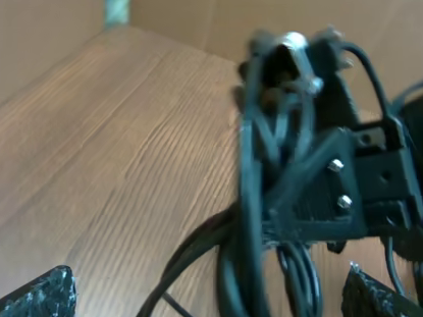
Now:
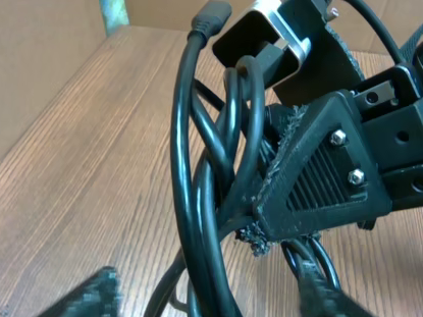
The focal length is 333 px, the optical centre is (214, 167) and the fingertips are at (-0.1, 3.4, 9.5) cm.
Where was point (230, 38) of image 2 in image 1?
[268, 63]
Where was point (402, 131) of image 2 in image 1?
[386, 171]
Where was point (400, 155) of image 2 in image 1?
[381, 190]
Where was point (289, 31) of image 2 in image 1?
[310, 68]
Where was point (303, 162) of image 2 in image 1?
[307, 180]
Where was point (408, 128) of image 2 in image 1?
[391, 170]
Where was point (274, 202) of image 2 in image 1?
[284, 207]
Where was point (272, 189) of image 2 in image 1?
[283, 196]
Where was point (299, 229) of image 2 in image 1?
[298, 235]
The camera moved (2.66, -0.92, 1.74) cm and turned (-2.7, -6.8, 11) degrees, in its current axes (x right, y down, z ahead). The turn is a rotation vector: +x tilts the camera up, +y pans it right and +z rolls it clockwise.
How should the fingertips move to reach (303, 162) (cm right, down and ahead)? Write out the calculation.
In image 1: (307, 180)
Lens distortion: small
Without the rotation = (307, 180) rotated by (2.7, 6.8, -11) degrees = (350, 142)
Disparity in x = 350 − 303 = 47 px
Pixels from centre = 350 − 214 = 136 px
Depth = (focal length × move right − pixels from centre × move ahead) / disparity = (333 × 2.66 − 136 × 1.74) / 47 = (885.78 − 236.64) / 47 = 649.14 / 47 = 13.8 cm
Right of the camera = (x − centre x) × depth / focal length = (303 − 214) × 13.8 / 333 = 3.7 cm
Down from the camera = (y − centre y) × depth / focal length = (162 − 167) × 13.8 / 333 = -0.2 cm
Offset = (right, down, depth) − fingertips = (3.7, -0.2, 13.8) − (-0.1, 3.4, 9.5) = (3.8, -3.6, 4.3) cm
Between the fingers? no
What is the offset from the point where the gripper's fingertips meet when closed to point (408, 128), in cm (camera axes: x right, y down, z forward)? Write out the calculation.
In image 1: (391, 170)
Lens distortion: small
Without the rotation = (391, 170) rotated by (2.7, 6.8, -11) degrees = (441, 114)
Disparity in x = 441 − 408 = 33 px
Pixels from centre = 441 − 214 = 227 px
Depth = (focal length × move right − pixels from centre × move ahead) / disparity = (333 × 2.66 − 227 × 1.74) / 33 = (885.78 − 394.98) / 33 = 490.8 / 33 = 14.9 cm
Right of the camera = (x − centre x) × depth / focal length = (408 − 214) × 14.9 / 333 = 8.7 cm
Down from the camera = (y − centre y) × depth / focal length = (128 − 167) × 14.9 / 333 = -1.7 cm
Offset = (right, down, depth) − fingertips = (8.7, -1.7, 14.9) − (-0.1, 3.4, 9.5) = (8.8, -5.1, 5.4) cm
Between the fingers? no
